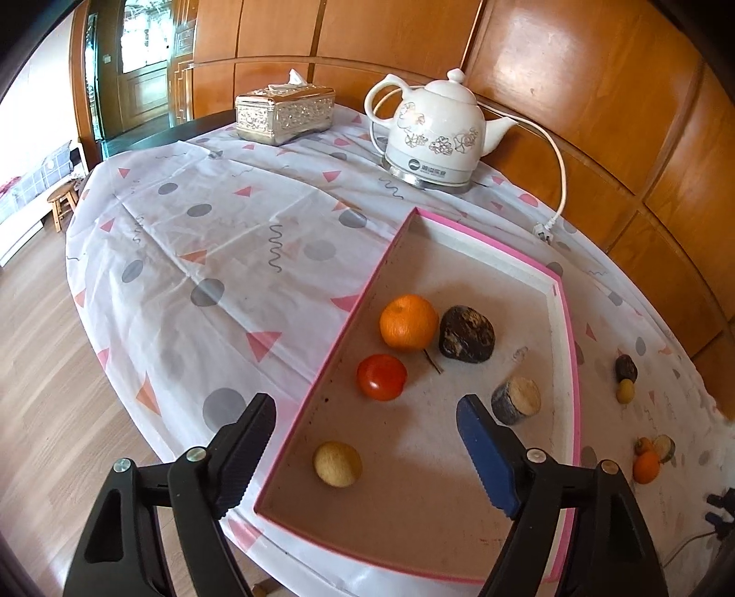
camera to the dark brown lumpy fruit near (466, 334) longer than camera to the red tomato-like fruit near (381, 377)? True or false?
True.

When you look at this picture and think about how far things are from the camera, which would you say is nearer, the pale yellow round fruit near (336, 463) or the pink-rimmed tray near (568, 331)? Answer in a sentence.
The pale yellow round fruit near (336, 463) and the pink-rimmed tray near (568, 331) differ in depth, and the closer of them is the pale yellow round fruit.

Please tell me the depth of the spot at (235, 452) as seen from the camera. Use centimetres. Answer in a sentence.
The distance between the lens and the spot at (235, 452) is 7.2 cm.

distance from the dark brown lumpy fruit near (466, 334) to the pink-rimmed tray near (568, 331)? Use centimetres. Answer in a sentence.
The straight-line distance between the dark brown lumpy fruit near (466, 334) and the pink-rimmed tray near (568, 331) is 12.1 cm.

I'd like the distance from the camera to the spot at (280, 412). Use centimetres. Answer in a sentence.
The spot at (280, 412) is at a depth of 16.2 cm.

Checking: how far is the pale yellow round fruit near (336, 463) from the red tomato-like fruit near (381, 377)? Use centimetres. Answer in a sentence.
Taking depth into account, the pale yellow round fruit near (336, 463) and the red tomato-like fruit near (381, 377) are 5.7 cm apart.

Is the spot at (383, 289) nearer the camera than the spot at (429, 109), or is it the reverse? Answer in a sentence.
In the depth comparison of the spot at (383, 289) and the spot at (429, 109), the closer one is the spot at (383, 289).

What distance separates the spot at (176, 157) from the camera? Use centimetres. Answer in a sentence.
The spot at (176, 157) appears at a camera distance of 35.7 cm.

